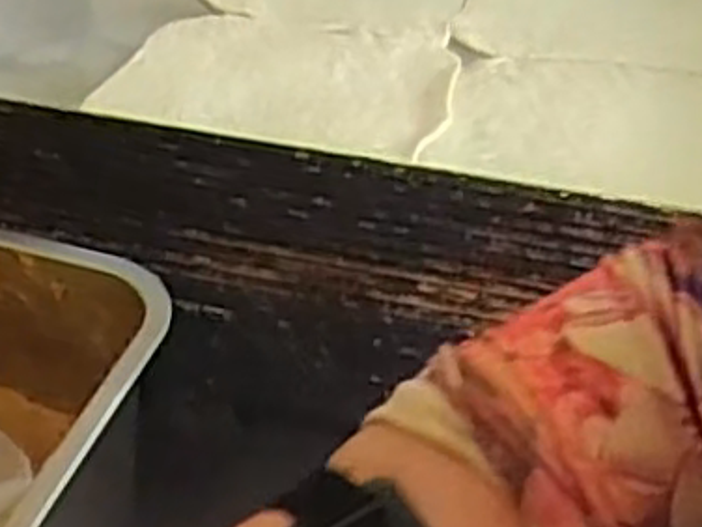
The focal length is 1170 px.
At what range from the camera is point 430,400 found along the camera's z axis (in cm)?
35.0

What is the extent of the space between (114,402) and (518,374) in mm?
248

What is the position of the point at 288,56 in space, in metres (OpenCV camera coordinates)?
(-0.040, -0.134, 0.750)

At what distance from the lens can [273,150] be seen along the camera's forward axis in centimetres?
61.3

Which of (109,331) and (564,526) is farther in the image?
(109,331)

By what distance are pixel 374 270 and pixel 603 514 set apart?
317 millimetres

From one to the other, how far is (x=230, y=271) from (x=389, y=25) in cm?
23.2

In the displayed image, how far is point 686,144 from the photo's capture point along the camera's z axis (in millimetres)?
701

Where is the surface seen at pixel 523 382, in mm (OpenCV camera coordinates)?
(50, 34, 349)

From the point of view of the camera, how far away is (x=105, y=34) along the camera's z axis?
0.82 meters

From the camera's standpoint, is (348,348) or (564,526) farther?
(348,348)

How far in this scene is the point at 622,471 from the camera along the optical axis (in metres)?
0.34

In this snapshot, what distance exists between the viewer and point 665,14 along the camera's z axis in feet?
2.81

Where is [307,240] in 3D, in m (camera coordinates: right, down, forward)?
(-0.024, -0.013, 0.644)

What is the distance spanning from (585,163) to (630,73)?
0.12m

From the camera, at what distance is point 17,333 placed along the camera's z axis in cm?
64.0

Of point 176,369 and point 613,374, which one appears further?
point 176,369

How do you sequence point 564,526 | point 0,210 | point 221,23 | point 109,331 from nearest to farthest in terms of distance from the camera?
point 564,526, point 109,331, point 0,210, point 221,23

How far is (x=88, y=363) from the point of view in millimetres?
629

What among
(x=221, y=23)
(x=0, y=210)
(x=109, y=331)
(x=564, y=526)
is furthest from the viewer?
(x=221, y=23)

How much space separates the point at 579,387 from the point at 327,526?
0.08 metres

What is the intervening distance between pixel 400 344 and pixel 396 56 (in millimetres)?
204

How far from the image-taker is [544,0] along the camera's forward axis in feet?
2.85
